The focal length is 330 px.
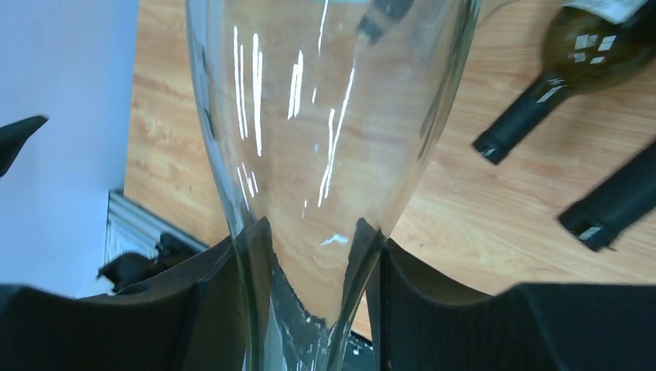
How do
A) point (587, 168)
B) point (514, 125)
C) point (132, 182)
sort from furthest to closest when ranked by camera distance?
point (132, 182) > point (587, 168) > point (514, 125)

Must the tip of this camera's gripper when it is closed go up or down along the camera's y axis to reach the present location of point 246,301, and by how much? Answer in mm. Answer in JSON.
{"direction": "down", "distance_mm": 20}

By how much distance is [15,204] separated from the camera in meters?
0.621

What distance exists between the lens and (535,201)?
1.118ft

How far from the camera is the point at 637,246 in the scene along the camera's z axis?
0.995 ft

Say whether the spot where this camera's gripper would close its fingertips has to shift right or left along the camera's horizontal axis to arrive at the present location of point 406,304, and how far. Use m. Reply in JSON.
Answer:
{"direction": "right", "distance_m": 0.022}

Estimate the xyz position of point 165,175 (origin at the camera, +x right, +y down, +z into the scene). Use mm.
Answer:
(-313, -15, 653)

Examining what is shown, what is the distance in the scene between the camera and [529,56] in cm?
33.1

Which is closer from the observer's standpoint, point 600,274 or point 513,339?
point 513,339

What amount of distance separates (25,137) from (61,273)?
62.6 cm

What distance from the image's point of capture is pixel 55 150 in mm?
647

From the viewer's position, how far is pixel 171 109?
62.6cm

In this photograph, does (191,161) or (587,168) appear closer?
(587,168)

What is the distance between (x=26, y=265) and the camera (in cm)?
66.8

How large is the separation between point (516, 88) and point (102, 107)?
75.3 centimetres

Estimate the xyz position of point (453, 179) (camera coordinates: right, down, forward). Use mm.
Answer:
(147, -4, 380)

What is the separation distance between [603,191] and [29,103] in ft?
2.664

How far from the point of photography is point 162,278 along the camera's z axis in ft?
0.270

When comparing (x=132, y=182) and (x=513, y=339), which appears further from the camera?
(x=132, y=182)

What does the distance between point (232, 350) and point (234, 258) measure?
0.088ft

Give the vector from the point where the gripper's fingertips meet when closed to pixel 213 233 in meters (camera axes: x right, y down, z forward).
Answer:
(-0.194, 0.071, 0.449)

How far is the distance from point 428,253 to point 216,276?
0.360 m

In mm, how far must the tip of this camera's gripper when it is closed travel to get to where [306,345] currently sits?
52

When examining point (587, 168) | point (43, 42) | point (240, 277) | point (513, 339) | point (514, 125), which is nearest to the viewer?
point (513, 339)

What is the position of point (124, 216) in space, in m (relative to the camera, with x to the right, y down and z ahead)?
(-0.451, 0.075, 0.742)

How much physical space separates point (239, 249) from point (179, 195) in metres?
0.586

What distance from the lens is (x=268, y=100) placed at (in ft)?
0.625
